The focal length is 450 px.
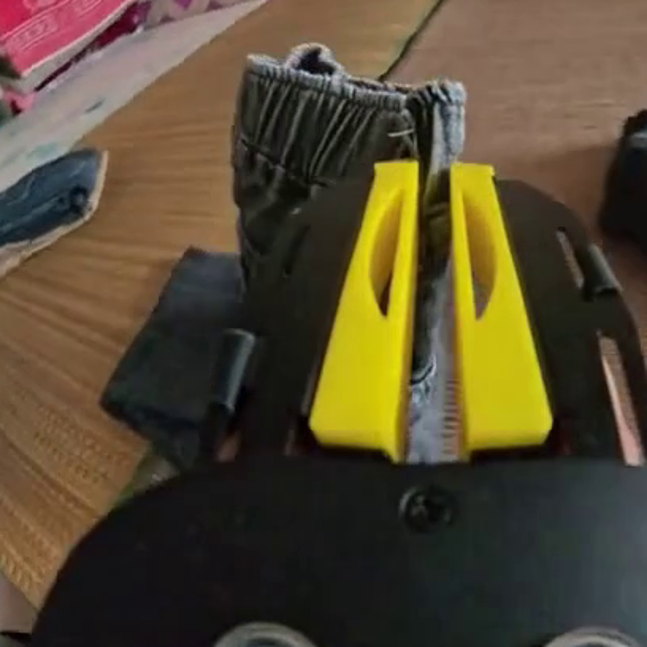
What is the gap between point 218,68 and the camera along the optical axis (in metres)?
1.260

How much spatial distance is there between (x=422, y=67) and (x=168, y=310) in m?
0.704

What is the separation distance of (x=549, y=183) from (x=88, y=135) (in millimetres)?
1357

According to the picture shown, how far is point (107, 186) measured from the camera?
973mm

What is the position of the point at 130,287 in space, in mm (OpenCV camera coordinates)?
(-303, -39, 704)

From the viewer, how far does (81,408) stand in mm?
588

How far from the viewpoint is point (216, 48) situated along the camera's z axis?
1429mm

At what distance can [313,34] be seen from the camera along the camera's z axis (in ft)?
3.910

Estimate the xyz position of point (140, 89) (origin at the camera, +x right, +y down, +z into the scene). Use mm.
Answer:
(-687, -747, 1413)

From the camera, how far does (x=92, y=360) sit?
63.2 centimetres

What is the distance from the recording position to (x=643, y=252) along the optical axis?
0.397m

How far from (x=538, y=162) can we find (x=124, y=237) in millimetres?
715

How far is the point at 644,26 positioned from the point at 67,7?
2611 mm

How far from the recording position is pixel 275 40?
4.185 feet

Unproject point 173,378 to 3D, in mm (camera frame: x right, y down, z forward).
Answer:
(-174, 69, 538)

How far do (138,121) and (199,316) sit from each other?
0.905 m

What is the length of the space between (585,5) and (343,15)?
2.586ft

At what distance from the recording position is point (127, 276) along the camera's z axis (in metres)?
0.722
